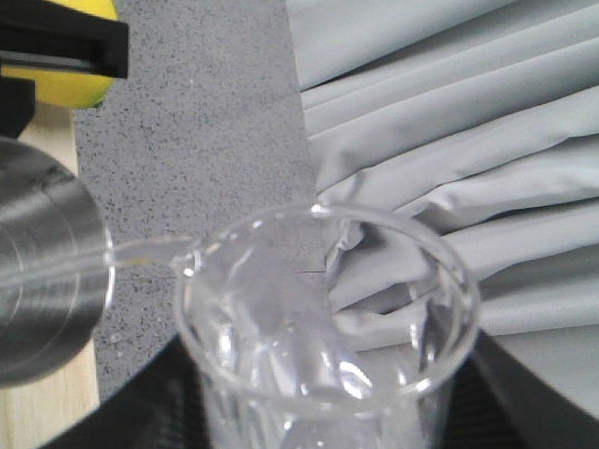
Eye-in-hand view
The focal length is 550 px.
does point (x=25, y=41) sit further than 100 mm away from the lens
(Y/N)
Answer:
Y
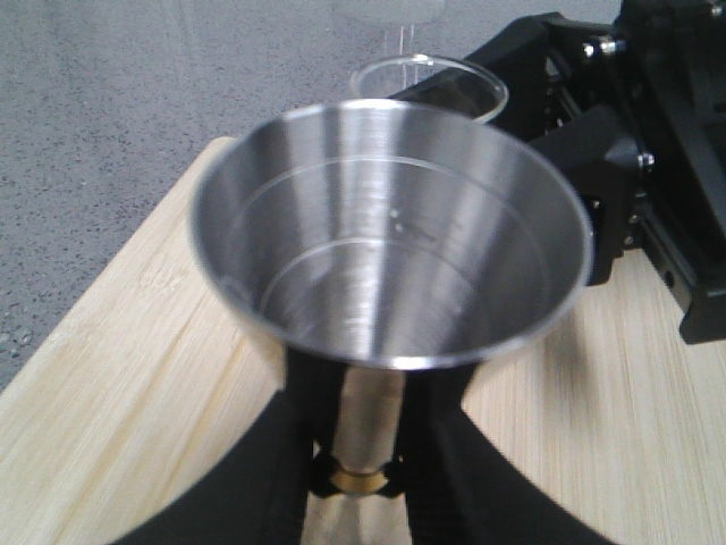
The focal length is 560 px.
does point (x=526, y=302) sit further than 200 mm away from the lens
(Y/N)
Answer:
N
